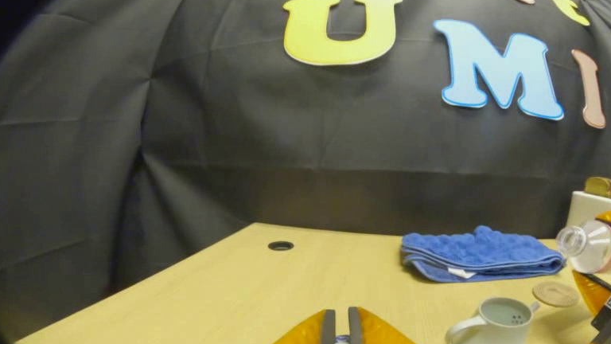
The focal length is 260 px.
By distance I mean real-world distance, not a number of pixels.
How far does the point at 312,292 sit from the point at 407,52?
0.660 metres

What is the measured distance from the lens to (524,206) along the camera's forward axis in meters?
0.492

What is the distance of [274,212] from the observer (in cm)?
70.7

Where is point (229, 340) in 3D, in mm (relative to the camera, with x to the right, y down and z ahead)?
(-92, 202, 212)

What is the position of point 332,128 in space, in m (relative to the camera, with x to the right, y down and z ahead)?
(0.064, -0.124, 0.626)

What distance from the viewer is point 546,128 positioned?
456 mm

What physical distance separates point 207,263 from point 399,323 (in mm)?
352

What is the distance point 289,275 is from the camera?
15.77 inches

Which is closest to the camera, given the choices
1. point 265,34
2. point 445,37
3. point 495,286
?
point 495,286

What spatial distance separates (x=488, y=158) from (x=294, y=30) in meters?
0.656

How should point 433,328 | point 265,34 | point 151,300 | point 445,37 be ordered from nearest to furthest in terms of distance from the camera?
point 433,328
point 151,300
point 445,37
point 265,34

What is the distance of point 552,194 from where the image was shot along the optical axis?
45.8 cm

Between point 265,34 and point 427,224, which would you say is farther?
point 265,34

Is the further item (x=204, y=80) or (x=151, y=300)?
(x=204, y=80)

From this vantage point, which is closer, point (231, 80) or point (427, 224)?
point (427, 224)

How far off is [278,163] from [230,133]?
174 mm

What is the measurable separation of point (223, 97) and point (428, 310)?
0.733 meters

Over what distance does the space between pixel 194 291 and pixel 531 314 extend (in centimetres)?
42.9

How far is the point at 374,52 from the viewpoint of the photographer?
58.0cm

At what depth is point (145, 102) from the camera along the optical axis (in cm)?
73.5

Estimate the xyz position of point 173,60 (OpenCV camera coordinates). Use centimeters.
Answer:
(-46.4, -44.3, 71.4)

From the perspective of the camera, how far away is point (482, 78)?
513 millimetres

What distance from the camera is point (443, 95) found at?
21.63 inches
